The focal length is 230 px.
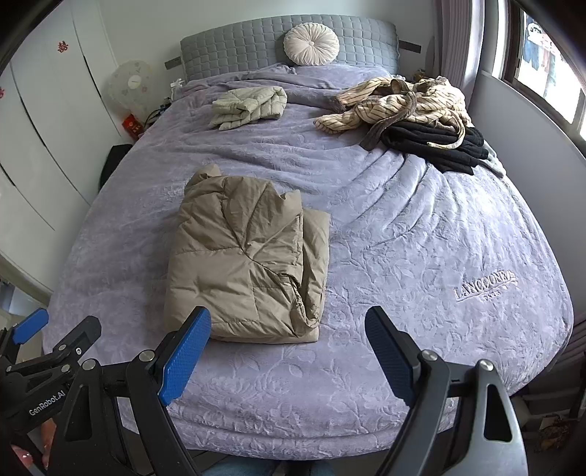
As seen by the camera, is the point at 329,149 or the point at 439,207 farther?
the point at 329,149

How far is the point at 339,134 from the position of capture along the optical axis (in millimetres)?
708

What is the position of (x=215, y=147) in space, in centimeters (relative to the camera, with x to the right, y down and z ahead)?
(-27.0, -36.2, 73.5)

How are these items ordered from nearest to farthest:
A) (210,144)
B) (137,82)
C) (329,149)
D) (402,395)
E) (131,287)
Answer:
(402,395)
(131,287)
(329,149)
(210,144)
(137,82)

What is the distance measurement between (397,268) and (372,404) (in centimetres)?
24.4

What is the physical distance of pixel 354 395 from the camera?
26.0 cm

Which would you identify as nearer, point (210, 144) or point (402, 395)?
point (402, 395)

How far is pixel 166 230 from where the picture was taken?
51.3 cm

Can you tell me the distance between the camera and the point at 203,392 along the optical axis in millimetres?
276

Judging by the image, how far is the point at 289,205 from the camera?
34.4 centimetres

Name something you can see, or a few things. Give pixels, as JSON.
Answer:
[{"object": "window", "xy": [546, 55]}]

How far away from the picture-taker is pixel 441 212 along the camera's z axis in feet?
1.454

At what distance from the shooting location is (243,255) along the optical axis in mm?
330

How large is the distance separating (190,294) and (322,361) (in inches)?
8.54

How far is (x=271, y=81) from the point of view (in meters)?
1.033

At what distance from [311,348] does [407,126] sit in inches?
26.55

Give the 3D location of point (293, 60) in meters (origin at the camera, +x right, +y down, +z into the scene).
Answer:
(0.024, -1.254, 1.133)

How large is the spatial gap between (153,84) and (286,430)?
2302mm
